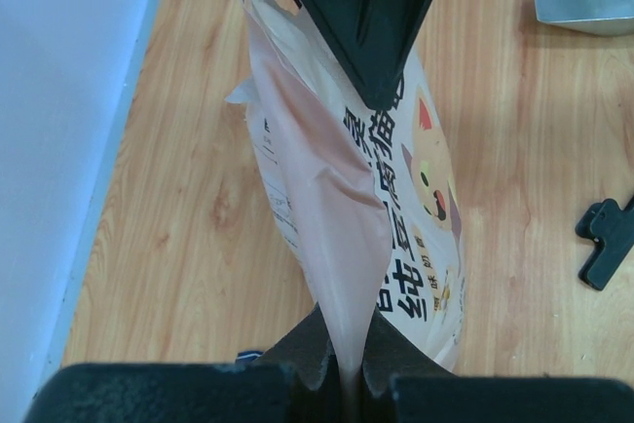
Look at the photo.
### Please estimate the fingertips' distance from the tan litter bag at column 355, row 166.
0.047m.

